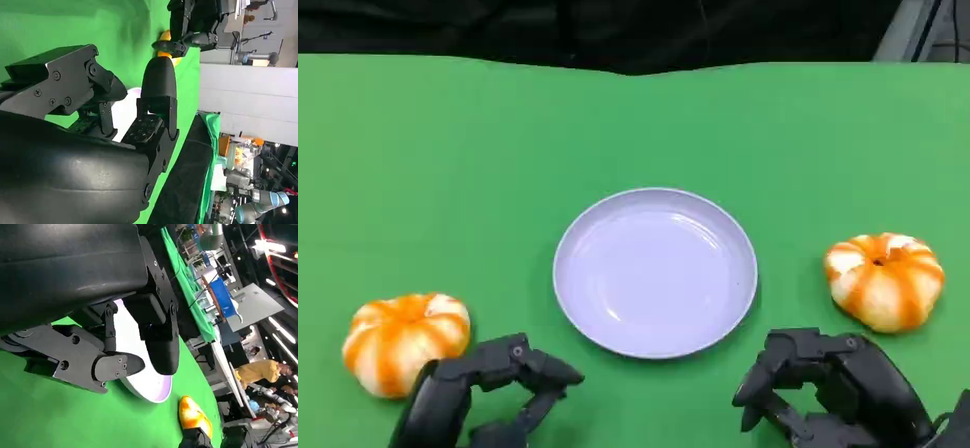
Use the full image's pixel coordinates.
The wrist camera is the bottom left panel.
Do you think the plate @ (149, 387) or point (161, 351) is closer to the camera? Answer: point (161, 351)
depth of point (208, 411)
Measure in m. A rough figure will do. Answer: approx. 0.60m
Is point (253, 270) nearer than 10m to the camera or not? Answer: yes
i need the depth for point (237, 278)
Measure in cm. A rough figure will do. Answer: approx. 590cm
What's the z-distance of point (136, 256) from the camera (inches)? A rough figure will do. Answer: approx. 3in
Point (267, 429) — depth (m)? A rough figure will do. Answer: approx. 2.22m
